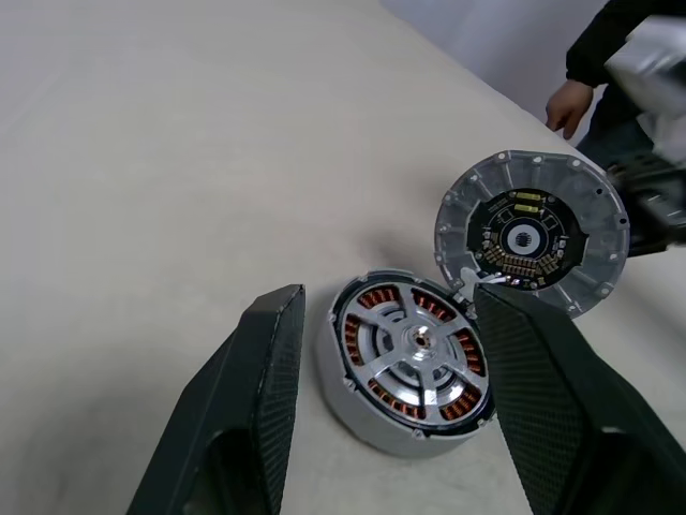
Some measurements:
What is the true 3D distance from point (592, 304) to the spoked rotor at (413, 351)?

Straight-line distance, point (592, 304) to the spoked rotor at (413, 351): 8.5 centimeters.

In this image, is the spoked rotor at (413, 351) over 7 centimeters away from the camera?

yes

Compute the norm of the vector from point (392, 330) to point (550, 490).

In the real scene, point (392, 330) and point (550, 490) are separated by 12.2 centimeters, point to point.

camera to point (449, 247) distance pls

The camera sees point (449, 247) at a depth of 21.3 centimeters.

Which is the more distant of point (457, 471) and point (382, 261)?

Looking at point (457, 471) and point (382, 261), the one further back is point (382, 261).

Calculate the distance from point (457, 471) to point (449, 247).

The vector from point (457, 471) to point (449, 247) has a length of 10.3 centimeters.

